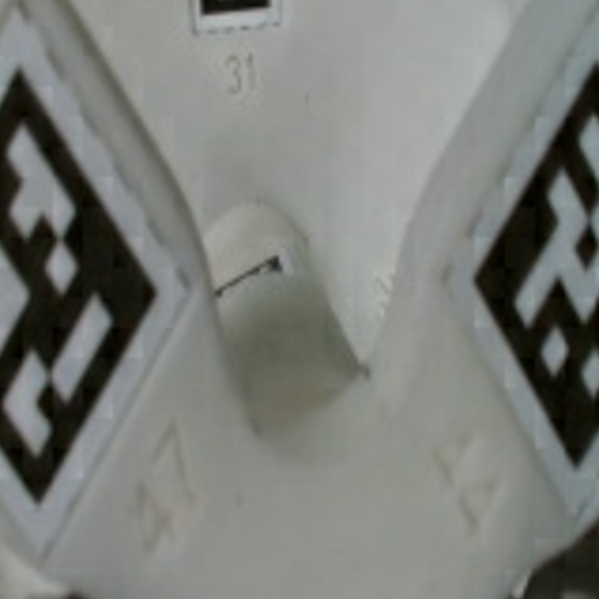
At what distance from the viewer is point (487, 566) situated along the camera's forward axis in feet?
0.243

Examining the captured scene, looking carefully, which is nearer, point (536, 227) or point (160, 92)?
point (536, 227)

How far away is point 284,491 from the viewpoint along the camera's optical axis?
7.1 centimetres

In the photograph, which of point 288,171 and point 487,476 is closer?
point 487,476

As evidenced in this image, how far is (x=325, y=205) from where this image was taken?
18.7 centimetres

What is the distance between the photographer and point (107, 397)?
0.210 ft

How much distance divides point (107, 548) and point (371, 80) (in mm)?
135

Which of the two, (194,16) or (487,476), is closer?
(487,476)

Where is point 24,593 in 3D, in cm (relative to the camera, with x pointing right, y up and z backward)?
(-8.7, -5.2, -18.3)

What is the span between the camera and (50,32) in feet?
0.187

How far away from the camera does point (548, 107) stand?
6.4cm

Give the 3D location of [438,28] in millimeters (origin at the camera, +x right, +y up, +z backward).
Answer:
(42, 46, -185)

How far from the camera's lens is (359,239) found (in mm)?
190

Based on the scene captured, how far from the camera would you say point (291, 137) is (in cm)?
18.2

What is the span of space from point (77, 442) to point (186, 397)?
0.48 inches

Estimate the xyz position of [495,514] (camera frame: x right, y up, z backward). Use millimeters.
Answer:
(23, -15, -73)

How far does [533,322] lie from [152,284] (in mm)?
42

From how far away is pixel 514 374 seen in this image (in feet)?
0.225

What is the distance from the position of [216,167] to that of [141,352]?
0.390 ft
